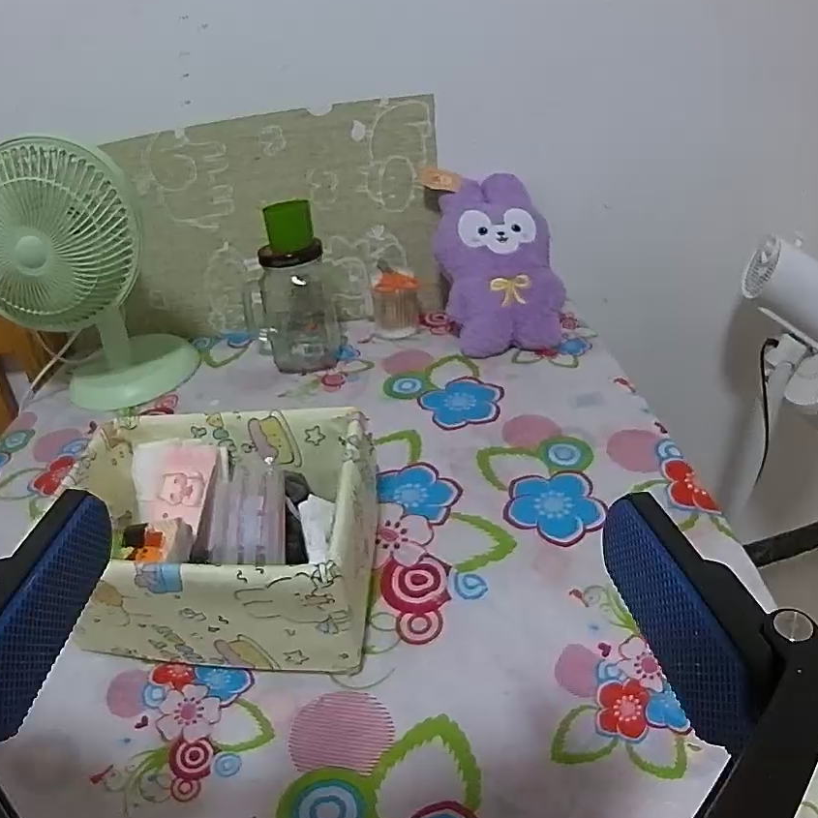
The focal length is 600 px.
Is the purple plush rabbit wider than a width of 9.3cm?
[A] No [B] Yes
-> B
Which way, right or left, should the pale green fabric box at pixel (235, 608) be shifted to be centred horizontally in the image?
[A] left [B] right
-> B
depth check: moving the pale green fabric box at pixel (235, 608) to the purple plush rabbit, does it go closer to the camera or farther from it?
[A] farther [B] closer
-> A
Horizontally in the photo, is the path from the purple plush rabbit to the pale green fabric box at pixel (235, 608) to the right or to the left?
[A] right [B] left
-> B
In the image, to move the purple plush rabbit to the pale green fabric box at pixel (235, 608), is the direction down or up?
[A] down [B] up
-> A
